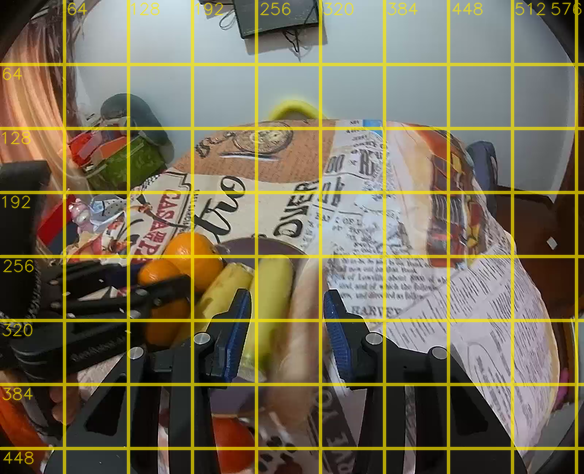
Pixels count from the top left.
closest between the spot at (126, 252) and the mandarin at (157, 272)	the mandarin at (157, 272)
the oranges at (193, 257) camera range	20.0 cm
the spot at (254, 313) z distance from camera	17.6 cm
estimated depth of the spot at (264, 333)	16.3 cm
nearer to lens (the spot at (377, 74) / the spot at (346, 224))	the spot at (346, 224)
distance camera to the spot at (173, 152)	139.6 cm
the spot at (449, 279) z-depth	18.9 cm
